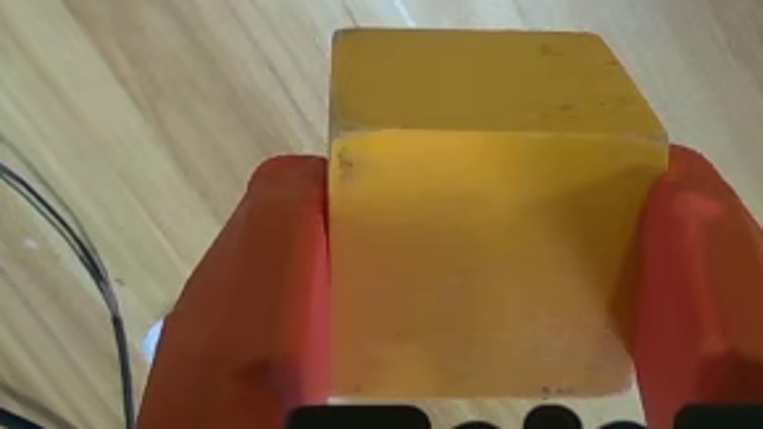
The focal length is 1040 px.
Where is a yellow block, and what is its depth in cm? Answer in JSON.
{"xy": [498, 153], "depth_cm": 12.5}
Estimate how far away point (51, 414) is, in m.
0.376
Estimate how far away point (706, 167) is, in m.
0.131
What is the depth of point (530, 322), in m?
0.137
